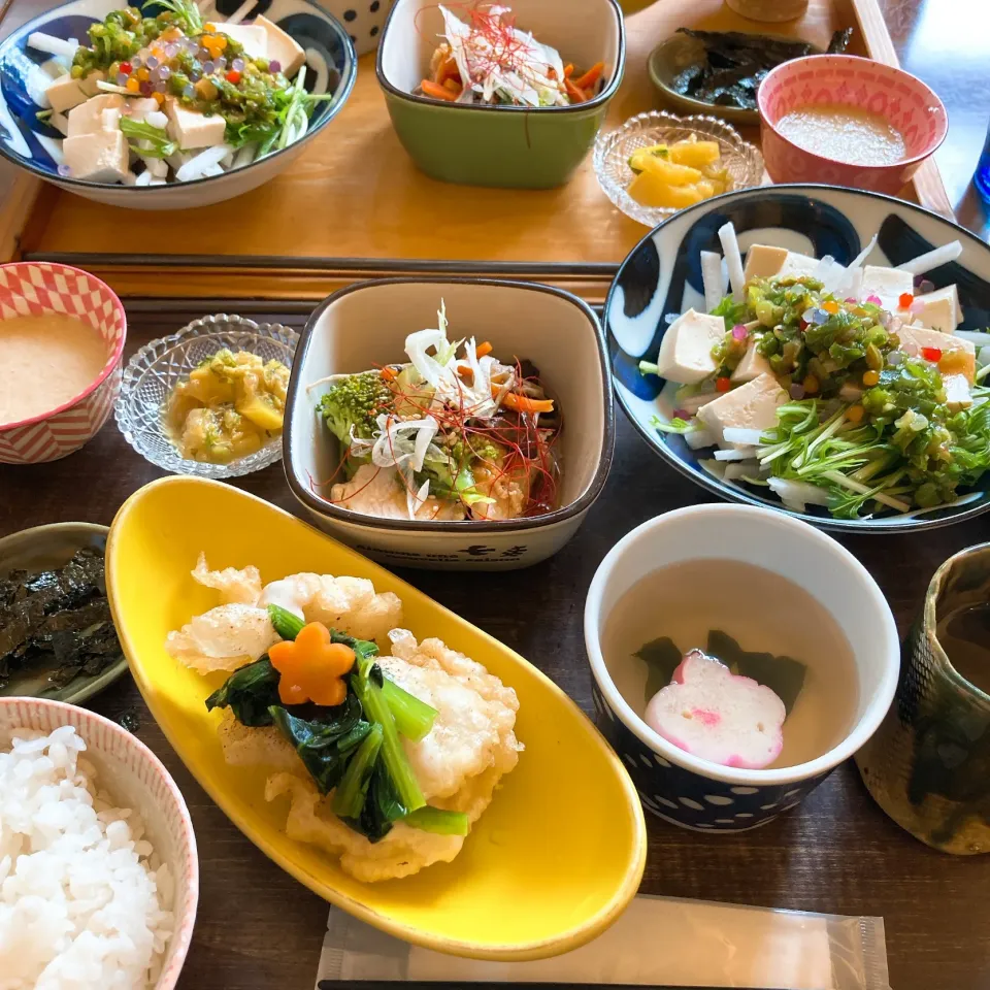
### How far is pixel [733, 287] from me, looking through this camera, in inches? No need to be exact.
~20 inches

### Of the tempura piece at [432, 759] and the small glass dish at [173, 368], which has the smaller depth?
the tempura piece

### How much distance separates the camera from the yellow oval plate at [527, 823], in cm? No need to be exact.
~37 centimetres

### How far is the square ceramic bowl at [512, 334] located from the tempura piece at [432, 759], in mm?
~189 millimetres

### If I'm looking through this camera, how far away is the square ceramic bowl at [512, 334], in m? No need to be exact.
~0.47 metres

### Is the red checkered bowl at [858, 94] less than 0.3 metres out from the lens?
no

